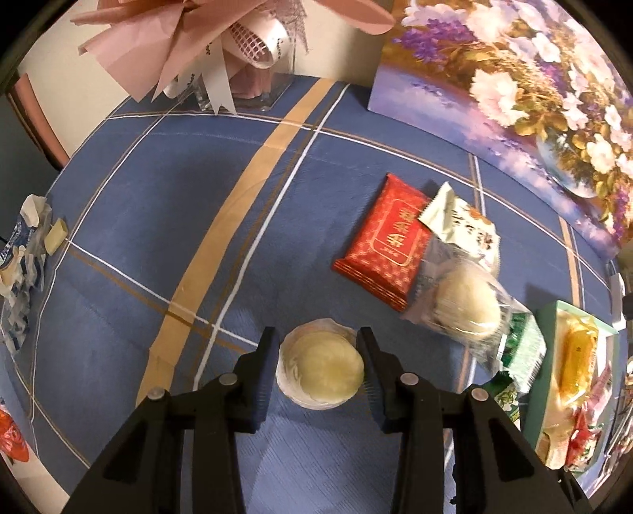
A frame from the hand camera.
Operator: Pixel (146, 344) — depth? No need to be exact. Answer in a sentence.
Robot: It's 15 cm away.
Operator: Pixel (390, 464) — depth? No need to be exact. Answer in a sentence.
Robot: It's 13 cm away.
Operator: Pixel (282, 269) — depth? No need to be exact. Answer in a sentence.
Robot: It's 18 cm away.
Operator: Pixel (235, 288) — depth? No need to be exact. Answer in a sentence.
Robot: It's 17 cm away.
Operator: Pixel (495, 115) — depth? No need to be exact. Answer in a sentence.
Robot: It's 19 cm away.
